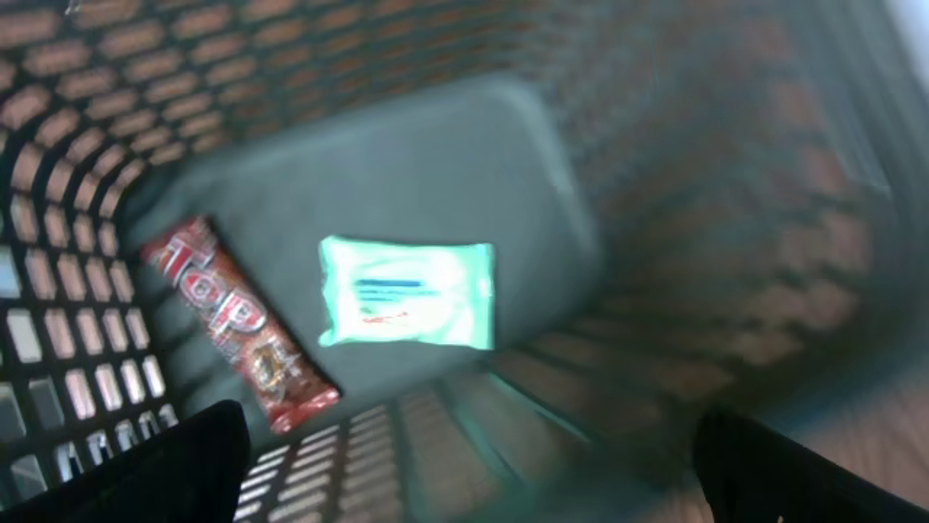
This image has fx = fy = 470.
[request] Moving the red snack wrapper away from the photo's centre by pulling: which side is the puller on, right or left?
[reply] Left.
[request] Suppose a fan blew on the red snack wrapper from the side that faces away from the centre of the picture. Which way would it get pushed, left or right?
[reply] Right.
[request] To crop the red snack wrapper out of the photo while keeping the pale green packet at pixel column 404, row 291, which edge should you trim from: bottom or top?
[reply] Bottom.
